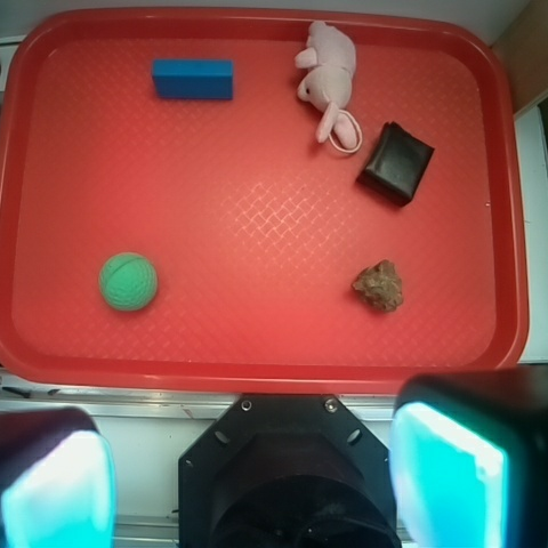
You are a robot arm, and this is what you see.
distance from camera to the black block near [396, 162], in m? 0.274 metres
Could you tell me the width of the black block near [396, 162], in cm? 4.1 centimetres
